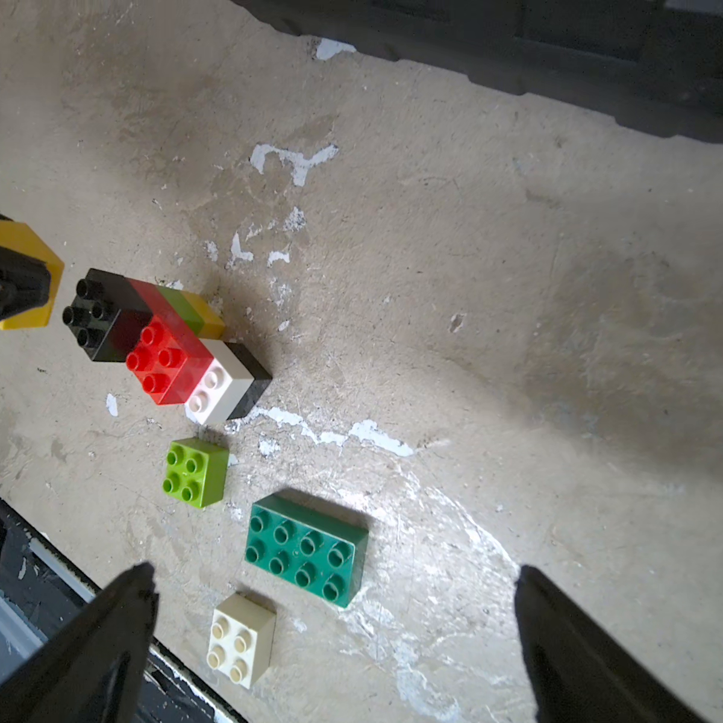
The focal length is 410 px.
left shift needed to align gripper with the yellow brick at column 33, row 317?
Yes.

How much must you move, and which ways, to put your fingers on the white square at column 243, row 637? In millimetres, please.
Left by 47 mm, down by 141 mm, forward by 74 mm.

Robot, is the lime green square at column 195, row 473 under 70 mm from your finger tips?
No.

Relative to where the hand is now, is the long dark green brick at column 304, row 550 left or right?
Left.

How far vertically does the yellow brick at column 33, row 317 sit from the gripper's forward line, in the gripper's own frame? In millimetres, please.
Up by 24 mm.

Compute the x-y correction (gripper frame, no approach) needed to point the gripper at the part-built giraffe. In millimetres, please.
Left by 85 mm, up by 4 mm.

Along the gripper's pointing direction, how far is the fingertip plane from the part-built giraffe? In millimetres, please.
About 127 mm.

